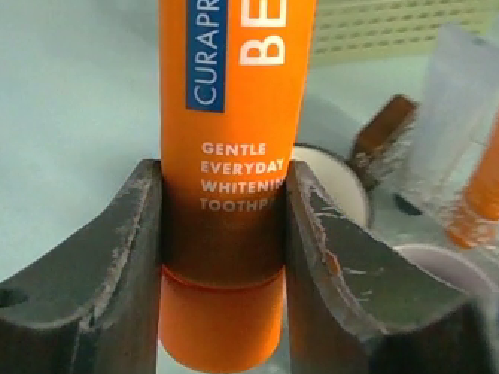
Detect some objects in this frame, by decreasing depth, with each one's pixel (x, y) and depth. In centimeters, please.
white round cup: [343, 185]; 40.4 cm
white round cup: [449, 267]; 38.0 cm

